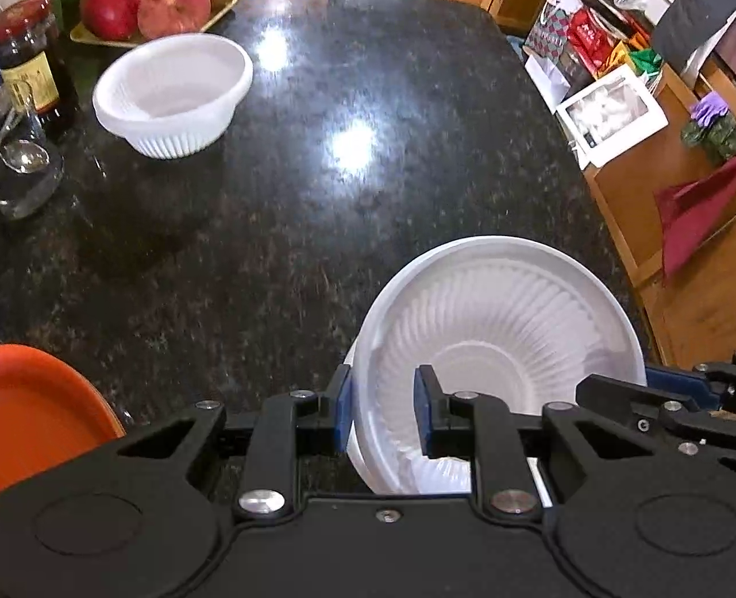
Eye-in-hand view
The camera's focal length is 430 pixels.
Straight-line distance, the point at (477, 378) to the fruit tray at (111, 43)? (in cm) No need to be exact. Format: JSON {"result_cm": 50}
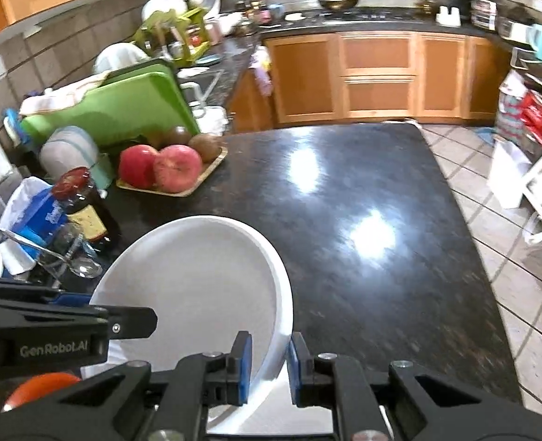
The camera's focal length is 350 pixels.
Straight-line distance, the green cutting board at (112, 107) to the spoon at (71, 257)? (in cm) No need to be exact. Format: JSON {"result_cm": 37}
